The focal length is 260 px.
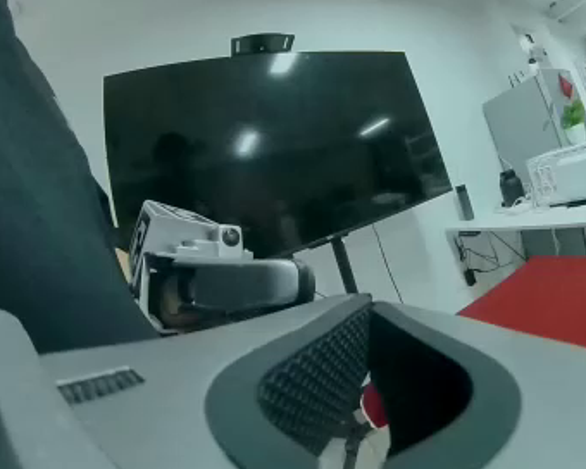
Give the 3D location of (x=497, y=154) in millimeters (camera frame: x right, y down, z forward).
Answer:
(1498, -547, 1473)

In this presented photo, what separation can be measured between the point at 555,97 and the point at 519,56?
0.754 meters

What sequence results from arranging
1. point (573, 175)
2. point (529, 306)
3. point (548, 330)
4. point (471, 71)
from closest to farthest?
point (548, 330)
point (529, 306)
point (573, 175)
point (471, 71)

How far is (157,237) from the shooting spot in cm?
22.8

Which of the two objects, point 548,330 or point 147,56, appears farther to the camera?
point 147,56

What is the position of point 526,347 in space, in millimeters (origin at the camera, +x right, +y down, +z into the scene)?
(64, 38, 57)

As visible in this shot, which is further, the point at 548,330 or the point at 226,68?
the point at 226,68

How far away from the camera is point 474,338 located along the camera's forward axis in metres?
0.070

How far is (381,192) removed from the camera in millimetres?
937

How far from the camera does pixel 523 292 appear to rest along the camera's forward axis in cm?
51.8

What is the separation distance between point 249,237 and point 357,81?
726 mm

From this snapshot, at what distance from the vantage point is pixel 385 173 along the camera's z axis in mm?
939

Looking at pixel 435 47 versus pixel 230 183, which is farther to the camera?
pixel 435 47

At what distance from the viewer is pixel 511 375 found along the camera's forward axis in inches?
2.00

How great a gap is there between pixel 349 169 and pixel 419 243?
2.613 ft

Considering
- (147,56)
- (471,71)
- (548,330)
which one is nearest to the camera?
(548,330)

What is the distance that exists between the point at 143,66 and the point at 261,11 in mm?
769

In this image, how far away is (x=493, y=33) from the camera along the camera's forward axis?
1.346 m

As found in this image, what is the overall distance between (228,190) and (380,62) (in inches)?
32.37

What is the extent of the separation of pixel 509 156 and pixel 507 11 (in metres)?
1.469

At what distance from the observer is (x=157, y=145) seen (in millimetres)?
820

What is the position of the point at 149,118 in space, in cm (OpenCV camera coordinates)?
(-49.9, -35.4, 81.3)

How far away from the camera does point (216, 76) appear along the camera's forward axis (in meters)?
0.837
